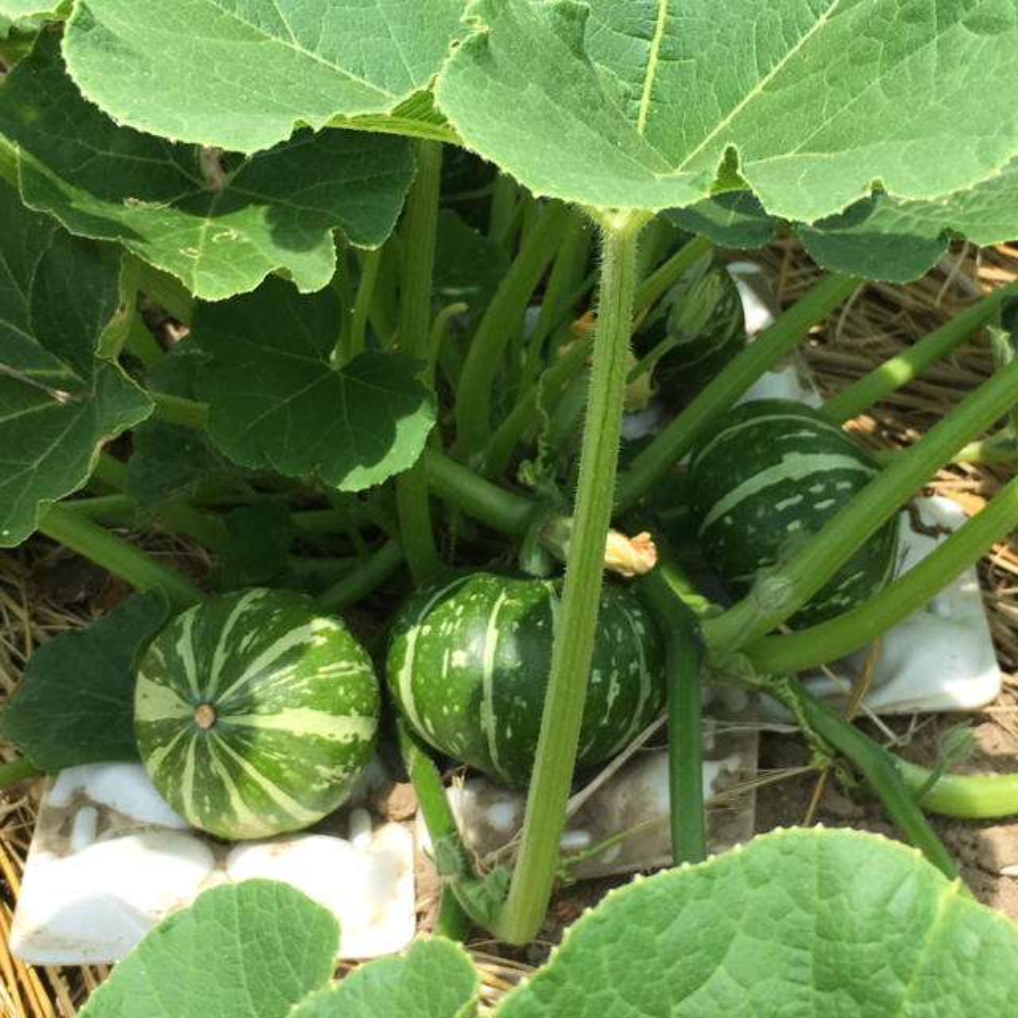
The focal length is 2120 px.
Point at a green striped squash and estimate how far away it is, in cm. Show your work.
Position in the image: (508, 668)
Opposite edges: (387, 659), (664, 684)
Size in the image = √((664 - 387)² + (684 - 659)²) = 278 px
True size ≈ 15.2 cm
Distance from the camera = focal length · true size / size in the image = 2120 · 15.2 / 278 = 115.9 cm
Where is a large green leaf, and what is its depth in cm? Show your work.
Position in the image: (225, 959)
Opposite edges: (81, 1010), (336, 924)
Size in the image = √((336 - 81)² + (1010 - 924)²) = 269 px
True size ≈ 10.9 cm
Distance from the camera = focal length · true size / size in the image = 2120 · 10.9 / 269 = 85.9 cm
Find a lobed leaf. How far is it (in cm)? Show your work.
Position in the image: (307, 390)
Opposite edges: (193, 323), (419, 454)
Size in the image = √((419 - 193)² + (454 - 323)²) = 261 px
True size ≈ 13.7 cm
Distance from the camera = focal length · true size / size in the image = 2120 · 13.7 / 261 = 111.3 cm
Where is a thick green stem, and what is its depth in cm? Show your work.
Position in the image: (575, 594)
Opposite edges: (524, 937), (632, 218)
Size in the image = √((632 - 524)² + (937 - 218)²) = 727 px
True size ≈ 32.2 cm
Distance from the camera = focal length · true size / size in the image = 2120 · 32.2 / 727 = 93.9 cm
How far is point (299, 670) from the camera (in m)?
1.146
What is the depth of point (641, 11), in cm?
100.6
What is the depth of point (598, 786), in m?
1.199
